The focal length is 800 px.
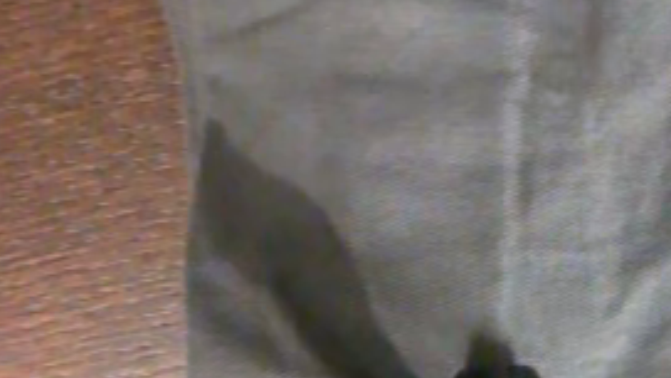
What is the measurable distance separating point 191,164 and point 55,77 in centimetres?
2.4

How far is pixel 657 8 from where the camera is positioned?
104 mm

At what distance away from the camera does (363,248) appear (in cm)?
12.1

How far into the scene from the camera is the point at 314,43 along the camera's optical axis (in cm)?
11.8

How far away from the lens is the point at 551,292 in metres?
0.114

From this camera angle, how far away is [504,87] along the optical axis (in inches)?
4.39

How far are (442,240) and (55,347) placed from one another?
0.067m

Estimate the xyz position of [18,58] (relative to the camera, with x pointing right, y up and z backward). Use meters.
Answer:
(-0.047, 0.020, -0.133)

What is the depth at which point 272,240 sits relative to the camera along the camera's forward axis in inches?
4.95

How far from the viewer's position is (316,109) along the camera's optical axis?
0.394 ft

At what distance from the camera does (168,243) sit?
0.438 ft

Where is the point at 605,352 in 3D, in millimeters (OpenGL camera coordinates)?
(40, -24, -115)

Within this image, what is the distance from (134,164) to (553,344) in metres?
0.069

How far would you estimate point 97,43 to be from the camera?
0.129 metres

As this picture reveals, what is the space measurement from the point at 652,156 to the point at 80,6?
8.8 cm

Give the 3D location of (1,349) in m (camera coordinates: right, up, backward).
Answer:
(-0.053, -0.026, -0.146)

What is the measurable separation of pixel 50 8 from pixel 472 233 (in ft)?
0.235

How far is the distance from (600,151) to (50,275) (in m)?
0.089
